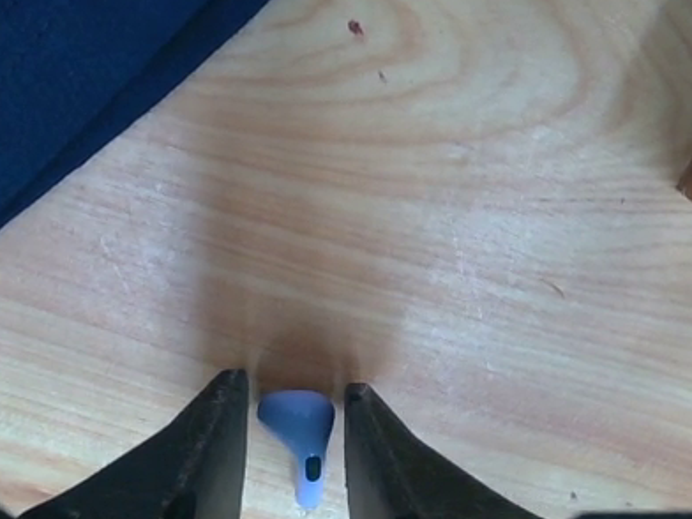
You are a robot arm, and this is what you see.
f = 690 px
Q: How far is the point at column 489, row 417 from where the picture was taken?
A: 15.6 centimetres.
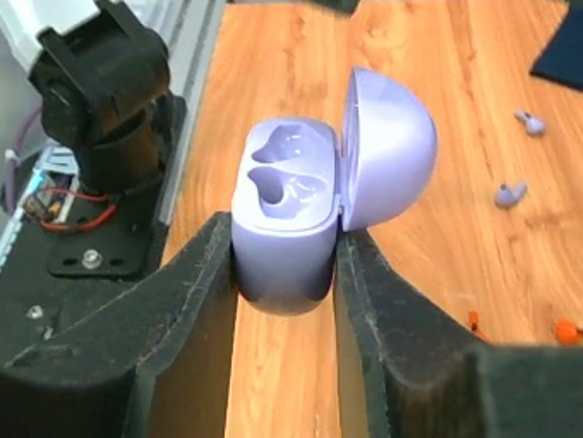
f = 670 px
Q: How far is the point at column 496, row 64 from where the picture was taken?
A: 61.8 centimetres.
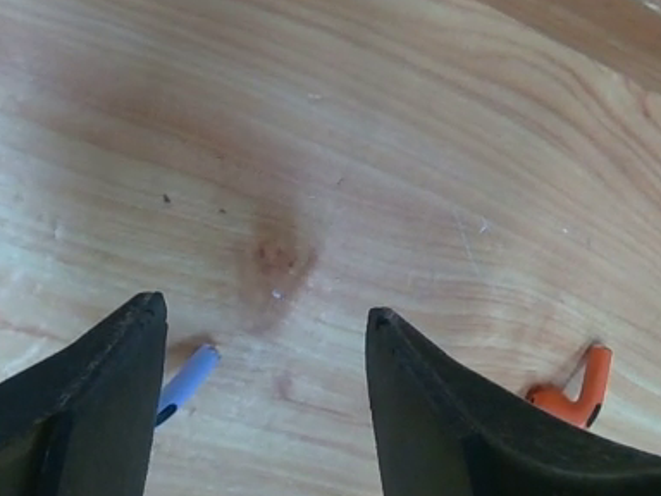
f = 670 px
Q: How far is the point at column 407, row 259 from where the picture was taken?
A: 18.3 centimetres.
